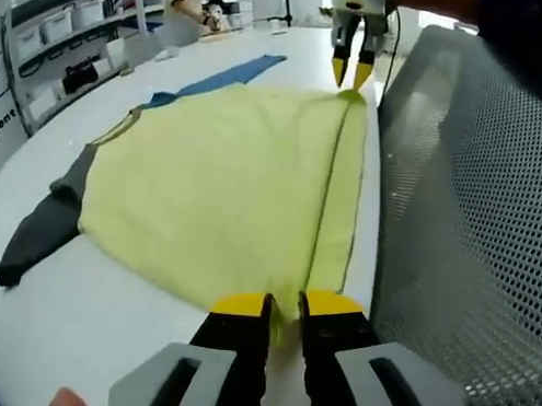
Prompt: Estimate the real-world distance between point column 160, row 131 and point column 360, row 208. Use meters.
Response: around 0.270 meters

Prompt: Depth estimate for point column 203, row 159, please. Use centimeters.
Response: around 23.1 centimeters

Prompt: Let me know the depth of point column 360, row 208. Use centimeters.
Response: around 17.4 centimeters

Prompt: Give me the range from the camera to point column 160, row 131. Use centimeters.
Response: around 28.5 centimeters

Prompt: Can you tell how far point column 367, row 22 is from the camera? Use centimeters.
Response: around 25.1 centimeters

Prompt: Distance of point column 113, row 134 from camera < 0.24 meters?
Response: no

